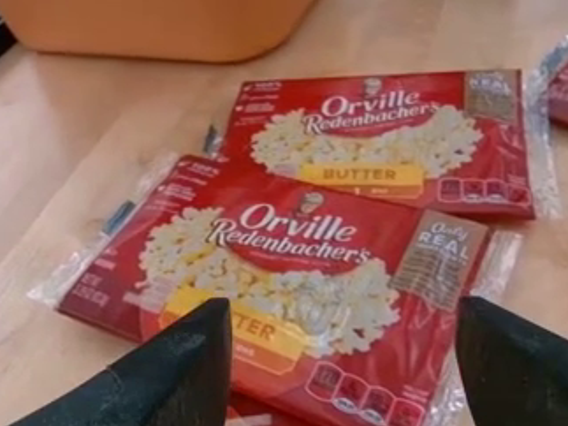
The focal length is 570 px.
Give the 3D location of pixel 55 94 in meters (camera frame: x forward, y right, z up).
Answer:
(0.424, -0.168, 0.087)

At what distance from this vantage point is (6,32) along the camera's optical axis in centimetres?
48.5

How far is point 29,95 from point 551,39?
1.197ft

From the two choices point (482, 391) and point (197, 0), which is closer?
point (482, 391)

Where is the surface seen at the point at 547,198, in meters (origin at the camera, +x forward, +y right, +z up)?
(0.258, 0.121, 0.007)

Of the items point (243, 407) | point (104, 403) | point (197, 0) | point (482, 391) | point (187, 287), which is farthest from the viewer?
point (197, 0)

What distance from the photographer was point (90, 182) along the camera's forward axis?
0.340 metres

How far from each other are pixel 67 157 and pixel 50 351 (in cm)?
14.6

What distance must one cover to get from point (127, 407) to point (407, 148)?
23.9cm

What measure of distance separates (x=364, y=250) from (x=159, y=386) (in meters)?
0.175

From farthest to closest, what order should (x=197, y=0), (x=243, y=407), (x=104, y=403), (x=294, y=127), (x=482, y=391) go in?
(x=197, y=0), (x=294, y=127), (x=243, y=407), (x=482, y=391), (x=104, y=403)

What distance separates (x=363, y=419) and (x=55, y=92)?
343 millimetres

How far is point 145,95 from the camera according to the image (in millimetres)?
398

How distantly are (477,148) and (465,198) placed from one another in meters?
0.033

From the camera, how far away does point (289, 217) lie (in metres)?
0.258

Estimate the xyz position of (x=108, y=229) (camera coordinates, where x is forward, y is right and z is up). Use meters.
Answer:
(0.282, -0.087, -0.008)

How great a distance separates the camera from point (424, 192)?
0.261 m

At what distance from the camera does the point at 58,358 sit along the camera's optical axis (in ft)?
0.832

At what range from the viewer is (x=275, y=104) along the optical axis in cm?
32.9

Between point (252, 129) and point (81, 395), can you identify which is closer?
point (81, 395)

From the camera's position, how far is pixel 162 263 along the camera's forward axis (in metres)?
0.250

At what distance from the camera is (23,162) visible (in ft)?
1.209

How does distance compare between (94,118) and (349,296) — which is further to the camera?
(94,118)
